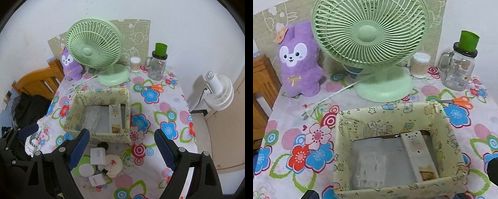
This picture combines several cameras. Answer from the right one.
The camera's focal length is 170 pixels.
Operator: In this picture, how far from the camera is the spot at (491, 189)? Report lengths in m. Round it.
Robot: 0.26 m from the camera.
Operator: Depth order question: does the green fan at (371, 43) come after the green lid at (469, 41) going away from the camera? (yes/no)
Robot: no
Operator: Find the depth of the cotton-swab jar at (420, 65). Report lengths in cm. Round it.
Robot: 49 cm from the camera.
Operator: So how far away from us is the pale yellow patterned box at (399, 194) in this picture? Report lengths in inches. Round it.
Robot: Maybe 8 in.
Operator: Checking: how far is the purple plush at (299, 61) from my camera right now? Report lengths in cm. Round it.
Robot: It's roughly 42 cm from the lens.
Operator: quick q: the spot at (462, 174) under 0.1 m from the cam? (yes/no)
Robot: no
